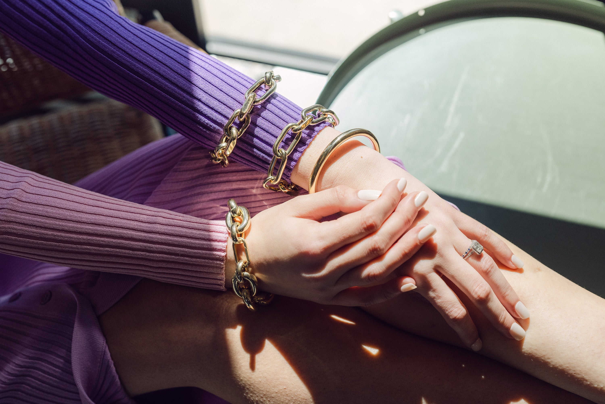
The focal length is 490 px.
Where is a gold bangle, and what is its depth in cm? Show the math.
Position in the image: (334, 148)
Opposite edges: (308, 180), (366, 129)
Apparent span = sqrt((366 - 308)**2 + (180 - 129)**2) = 77 px
Physical span ~ 5.1 cm
Distance = focal length * physical span / apparent span = 490 * 5.1 / 77 = 32.5 cm
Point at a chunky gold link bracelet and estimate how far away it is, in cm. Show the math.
Position in the image: (242, 265)
Opposite edges: (231, 199), (254, 310)
Apparent span = sqrt((254 - 231)**2 + (310 - 199)**2) = 113 px
Physical span ~ 7.3 cm
Distance = focal length * physical span / apparent span = 490 * 7.3 / 113 = 31.7 cm
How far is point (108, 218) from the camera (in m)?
0.315
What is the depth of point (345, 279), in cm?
29.2
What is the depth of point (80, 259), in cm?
31.8
